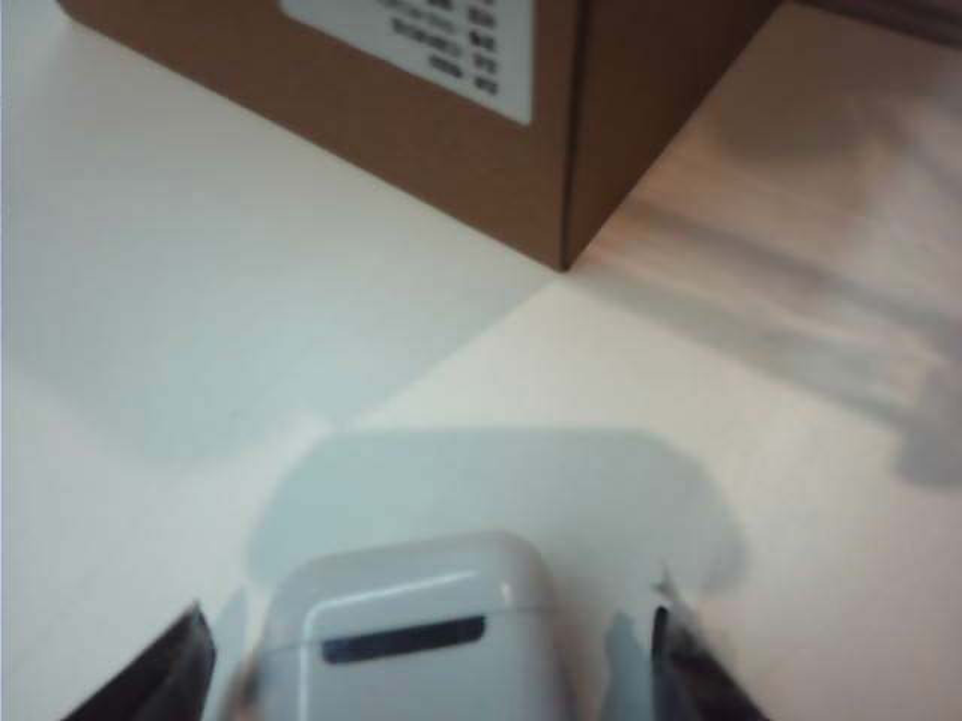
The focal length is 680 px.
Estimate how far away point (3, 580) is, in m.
0.122
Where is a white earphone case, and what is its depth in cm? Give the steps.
Pixel: (414, 631)
Edges: (266, 627), (550, 627)
Apparent span = 550 - 266 = 284 px
Actual span ≈ 4.8 cm
Depth = focal length * actual span / apparent span = 680 * 4.8 / 284 = 11.5 cm
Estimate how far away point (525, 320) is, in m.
0.144
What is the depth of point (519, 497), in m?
0.125
